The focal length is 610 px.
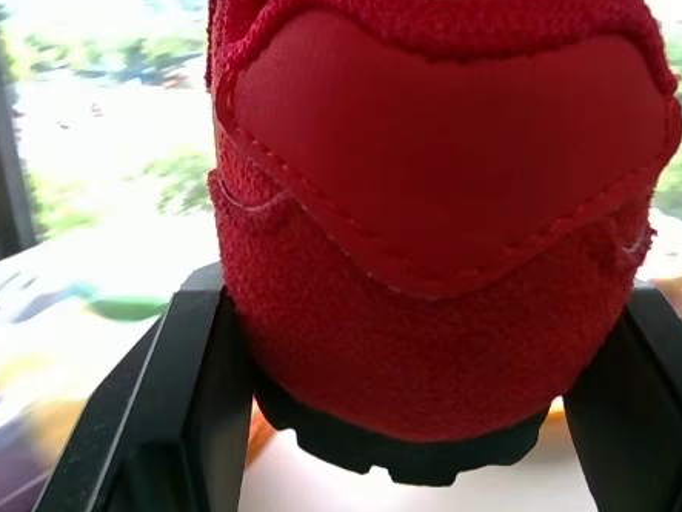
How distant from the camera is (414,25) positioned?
5.6cm

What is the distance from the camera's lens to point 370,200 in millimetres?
61

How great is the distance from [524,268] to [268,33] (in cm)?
3.6

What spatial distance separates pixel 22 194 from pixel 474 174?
0.95 metres

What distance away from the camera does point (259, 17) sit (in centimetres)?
6.4

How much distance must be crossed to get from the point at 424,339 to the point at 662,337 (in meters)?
0.03

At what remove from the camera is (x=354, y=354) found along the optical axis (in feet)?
0.24

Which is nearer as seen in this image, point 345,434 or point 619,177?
point 619,177

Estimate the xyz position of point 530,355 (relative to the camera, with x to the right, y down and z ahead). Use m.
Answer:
(0.022, 0.011, 0.069)

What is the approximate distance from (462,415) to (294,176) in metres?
0.04

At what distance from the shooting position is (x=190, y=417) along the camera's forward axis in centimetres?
6.4

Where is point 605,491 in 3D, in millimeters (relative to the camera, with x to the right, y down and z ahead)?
(35, 31, 79)

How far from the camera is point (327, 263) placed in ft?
0.22

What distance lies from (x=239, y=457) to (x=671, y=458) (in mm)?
52

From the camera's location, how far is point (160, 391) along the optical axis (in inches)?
2.64

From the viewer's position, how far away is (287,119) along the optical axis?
2.46 inches

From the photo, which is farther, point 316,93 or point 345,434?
point 345,434

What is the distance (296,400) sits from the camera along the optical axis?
8.3cm

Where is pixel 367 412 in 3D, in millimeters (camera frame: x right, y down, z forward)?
(3, 19, 76)

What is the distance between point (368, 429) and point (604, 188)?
41 mm
